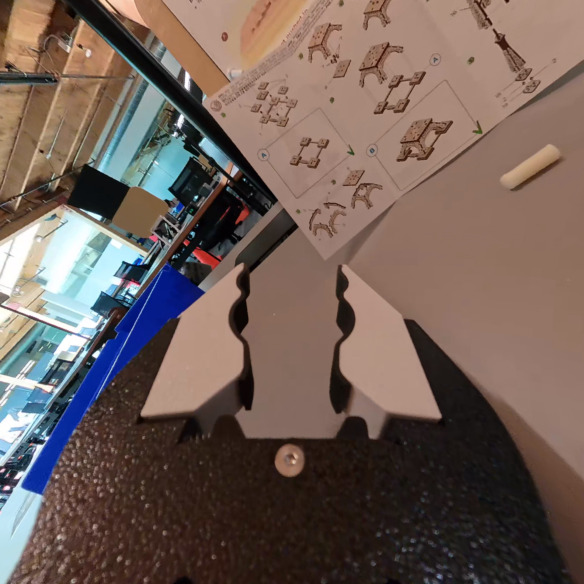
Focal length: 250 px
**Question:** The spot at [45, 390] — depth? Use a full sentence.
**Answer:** The z-distance from the camera to the spot at [45, 390] is 3.96 m.

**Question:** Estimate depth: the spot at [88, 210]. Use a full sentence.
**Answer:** Measured from the camera, the spot at [88, 210] is 1.50 m away.

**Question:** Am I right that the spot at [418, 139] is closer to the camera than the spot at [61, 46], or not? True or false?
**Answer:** true

